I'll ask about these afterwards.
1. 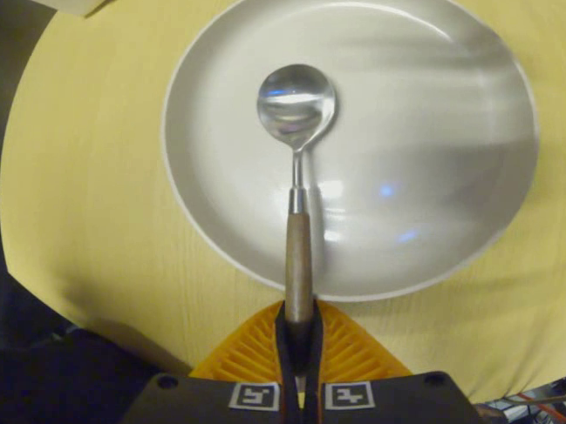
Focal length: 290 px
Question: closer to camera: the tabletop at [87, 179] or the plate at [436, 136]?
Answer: The plate

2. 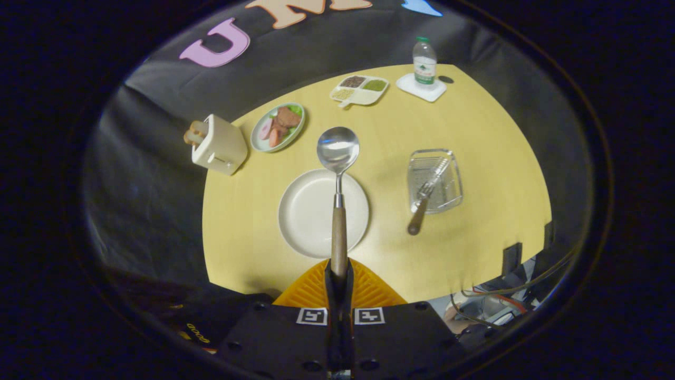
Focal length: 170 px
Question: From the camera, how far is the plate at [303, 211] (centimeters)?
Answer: 38.8 centimeters

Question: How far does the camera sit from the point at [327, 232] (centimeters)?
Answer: 35.9 centimeters

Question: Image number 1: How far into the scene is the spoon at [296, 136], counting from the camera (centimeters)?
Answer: 14.8 centimeters

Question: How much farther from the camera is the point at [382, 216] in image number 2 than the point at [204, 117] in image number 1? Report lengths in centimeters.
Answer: 17.4 centimeters

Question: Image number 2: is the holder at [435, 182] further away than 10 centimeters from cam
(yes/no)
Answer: Yes

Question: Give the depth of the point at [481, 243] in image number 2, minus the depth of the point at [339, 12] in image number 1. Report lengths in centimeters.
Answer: 11.4 centimeters

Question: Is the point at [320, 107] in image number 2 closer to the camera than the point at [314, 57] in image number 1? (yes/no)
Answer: No

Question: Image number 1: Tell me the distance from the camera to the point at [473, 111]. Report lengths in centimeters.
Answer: 12.7 centimeters

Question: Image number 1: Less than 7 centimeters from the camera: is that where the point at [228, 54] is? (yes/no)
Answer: No

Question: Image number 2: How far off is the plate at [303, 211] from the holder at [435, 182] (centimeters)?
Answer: 30.0 centimeters

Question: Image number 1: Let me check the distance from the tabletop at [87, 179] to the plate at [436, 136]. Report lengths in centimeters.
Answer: 27.9 centimeters

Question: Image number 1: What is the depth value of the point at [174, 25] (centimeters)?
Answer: 18.8 centimeters

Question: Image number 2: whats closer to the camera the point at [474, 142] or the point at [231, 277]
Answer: The point at [474, 142]

